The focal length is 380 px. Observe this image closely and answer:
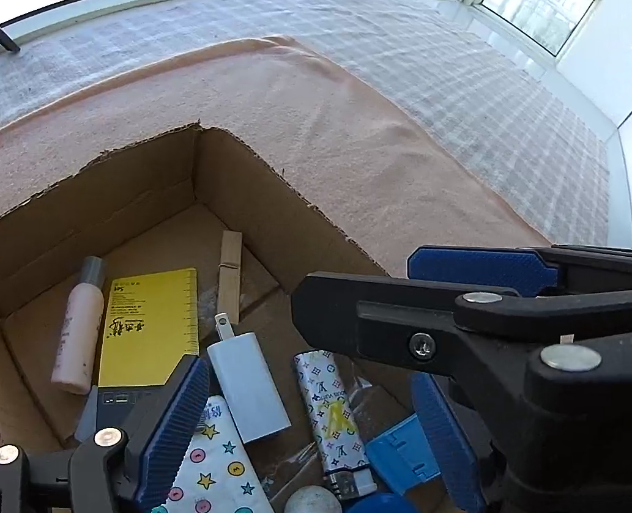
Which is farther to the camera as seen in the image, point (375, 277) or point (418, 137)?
point (418, 137)

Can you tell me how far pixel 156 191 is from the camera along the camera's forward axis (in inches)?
8.10

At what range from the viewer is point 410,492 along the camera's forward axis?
0.571 feet

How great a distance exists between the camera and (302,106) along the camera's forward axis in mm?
341

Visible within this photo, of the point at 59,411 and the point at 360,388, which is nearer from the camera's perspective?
the point at 59,411

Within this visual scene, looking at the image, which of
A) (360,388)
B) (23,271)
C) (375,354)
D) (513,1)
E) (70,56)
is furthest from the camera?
(513,1)

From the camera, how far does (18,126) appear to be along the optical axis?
0.759 ft

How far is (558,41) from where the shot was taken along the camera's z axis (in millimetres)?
1024

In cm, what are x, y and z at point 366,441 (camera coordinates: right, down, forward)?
(2.7, 9.9, 18.3)

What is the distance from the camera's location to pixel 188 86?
31.3cm

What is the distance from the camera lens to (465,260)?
0.443ft

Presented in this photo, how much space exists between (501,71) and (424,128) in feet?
1.532

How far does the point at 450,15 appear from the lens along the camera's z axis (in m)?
0.849

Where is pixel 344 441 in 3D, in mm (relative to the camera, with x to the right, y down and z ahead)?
(14, 91, 169)

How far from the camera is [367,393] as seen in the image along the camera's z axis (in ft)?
0.660

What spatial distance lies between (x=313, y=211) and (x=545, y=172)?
43.9 centimetres

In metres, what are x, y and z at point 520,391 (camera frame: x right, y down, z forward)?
(0.025, 0.016, 0.039)

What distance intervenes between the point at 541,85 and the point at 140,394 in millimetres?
1030

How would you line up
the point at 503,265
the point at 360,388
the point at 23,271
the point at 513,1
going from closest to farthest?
1. the point at 503,265
2. the point at 23,271
3. the point at 360,388
4. the point at 513,1

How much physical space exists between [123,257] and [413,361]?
18.9 cm

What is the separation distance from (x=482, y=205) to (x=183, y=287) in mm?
289

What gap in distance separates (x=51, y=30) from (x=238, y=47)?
25.3cm

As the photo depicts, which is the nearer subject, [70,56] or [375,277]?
[375,277]
